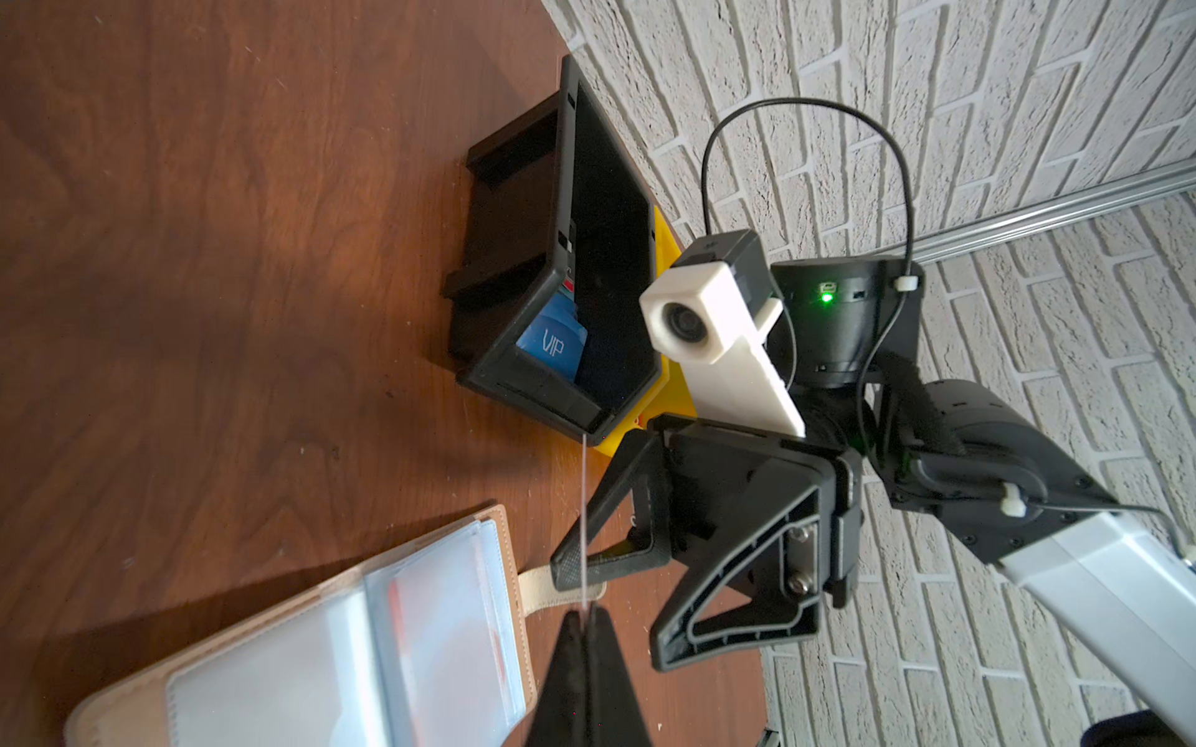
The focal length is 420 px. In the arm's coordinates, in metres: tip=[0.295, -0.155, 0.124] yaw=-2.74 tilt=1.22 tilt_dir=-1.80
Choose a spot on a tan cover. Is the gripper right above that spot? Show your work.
Tan cover: pixel (122, 714)
Where the gripper would land: (312, 612)
Offset right in the image: about -0.042 m
Offset up in the image: about -0.020 m
Image right, in the arm's axes = (cos(yaw), sin(yaw)) = (cos(-2.74), sin(-2.74)) = (-0.920, -0.391)
Image up, in the arm's axes = (-sin(yaw), cos(yaw)) = (0.391, -0.920)
Move = offset right * image right + offset up * image up = -0.042 * (-0.920, -0.391) + (-0.020) * (0.391, -0.920) = (0.031, 0.035) m
Goal = tip + move = (0.295, -0.155) + (0.031, 0.035) = (0.326, -0.120) m
Length of the move = sqrt(0.031^2 + 0.035^2) = 0.047 m
Lined up (within 0.02 m)? 0.047 >= 0.02, so no
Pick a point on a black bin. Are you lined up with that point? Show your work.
Black bin: pixel (558, 185)
Where the gripper would land: (312, 612)
Offset right in the image: about 0.031 m
Offset up in the image: about 0.172 m
Image right, in the arm's axes = (cos(yaw), sin(yaw)) = (cos(-2.74), sin(-2.74)) = (-0.920, -0.391)
Image up, in the arm's axes = (-sin(yaw), cos(yaw)) = (0.391, -0.920)
Move = offset right * image right + offset up * image up = 0.031 * (-0.920, -0.391) + 0.172 * (0.391, -0.920) = (0.039, -0.170) m
Goal = tip + move = (0.295, -0.155) + (0.039, -0.170) = (0.334, -0.325) m
Length of the move = sqrt(0.039^2 + (-0.170)^2) = 0.174 m
Lined up (within 0.02 m)? 0.174 >= 0.02, so no
